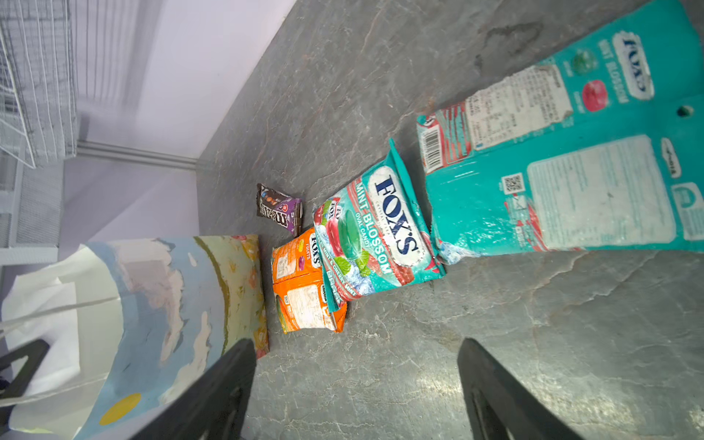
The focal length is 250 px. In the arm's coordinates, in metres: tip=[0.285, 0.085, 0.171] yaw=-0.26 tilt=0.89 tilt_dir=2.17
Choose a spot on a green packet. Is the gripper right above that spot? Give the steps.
Green packet: at (377, 252)
Where the gripper would land: (482, 287)
Offset right in the image ≈ -0.089 m
Offset up in the image ≈ 0.025 m
Image right, in the arm's axes = (cos(yaw), sin(yaw)) = (cos(-0.26), sin(-0.26)) = (0.966, -0.257)
Image up, in the arm's axes = (-sin(yaw), cos(yaw)) = (0.257, 0.966)
Move = offset right * image right + offset up * image up = -0.089 * (0.966, -0.257) + 0.025 * (0.257, 0.966) = (-0.080, 0.047) m
Goal = tip + move = (0.285, 0.085) + (-0.080, 0.047) = (0.205, 0.132) m
Distance to move = sqrt((-0.080)^2 + 0.047^2) = 0.093 m
Lined up (within 0.02 m)? 0.093 >= 0.02, so no
